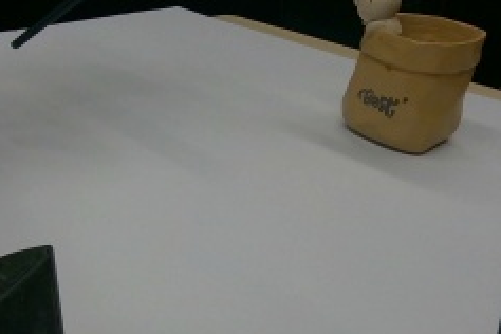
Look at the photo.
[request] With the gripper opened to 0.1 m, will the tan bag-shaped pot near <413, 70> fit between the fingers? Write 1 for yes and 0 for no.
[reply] 1
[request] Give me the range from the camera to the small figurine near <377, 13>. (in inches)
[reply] 11.7 in
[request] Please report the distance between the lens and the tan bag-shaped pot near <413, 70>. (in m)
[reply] 0.292 m
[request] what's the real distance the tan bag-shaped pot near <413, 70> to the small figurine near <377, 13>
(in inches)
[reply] 1.8 in
